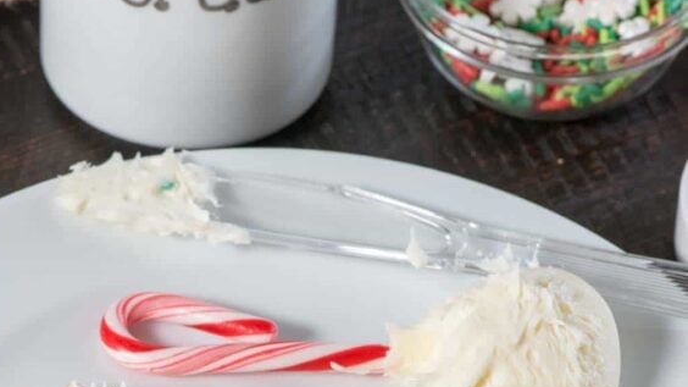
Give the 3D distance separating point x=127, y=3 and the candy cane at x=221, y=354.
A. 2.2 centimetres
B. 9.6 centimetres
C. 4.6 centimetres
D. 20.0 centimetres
B
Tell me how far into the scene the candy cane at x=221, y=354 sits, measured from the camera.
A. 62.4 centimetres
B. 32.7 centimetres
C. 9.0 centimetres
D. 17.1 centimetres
A
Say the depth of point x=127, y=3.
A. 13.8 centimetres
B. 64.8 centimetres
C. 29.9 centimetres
B
